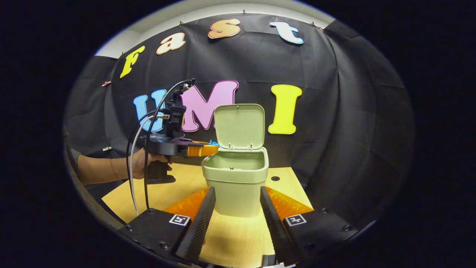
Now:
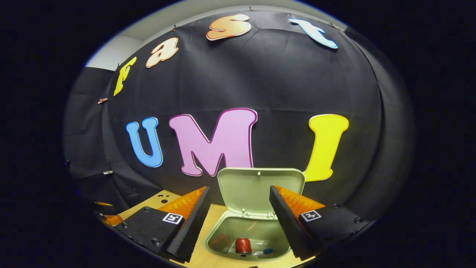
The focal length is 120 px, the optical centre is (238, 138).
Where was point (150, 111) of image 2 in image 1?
[159, 84]
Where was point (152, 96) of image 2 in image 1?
[163, 74]
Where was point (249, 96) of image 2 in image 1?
[233, 74]
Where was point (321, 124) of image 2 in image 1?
[280, 90]
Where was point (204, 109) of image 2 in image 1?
[204, 81]
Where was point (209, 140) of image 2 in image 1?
[206, 101]
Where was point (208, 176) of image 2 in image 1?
[203, 130]
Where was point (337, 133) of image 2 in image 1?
[293, 97]
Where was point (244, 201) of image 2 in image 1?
[230, 130]
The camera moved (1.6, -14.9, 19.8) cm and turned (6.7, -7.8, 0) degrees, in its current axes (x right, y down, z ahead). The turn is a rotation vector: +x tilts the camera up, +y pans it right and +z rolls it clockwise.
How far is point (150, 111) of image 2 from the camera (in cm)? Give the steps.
Same point in image 1: (159, 84)
Lens distortion: too large to triangulate
Depth by eye ≈ 41.5 cm
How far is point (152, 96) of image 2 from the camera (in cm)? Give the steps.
Same point in image 1: (163, 74)
Lens distortion: too large to triangulate
Depth by eye ≈ 39.5 cm
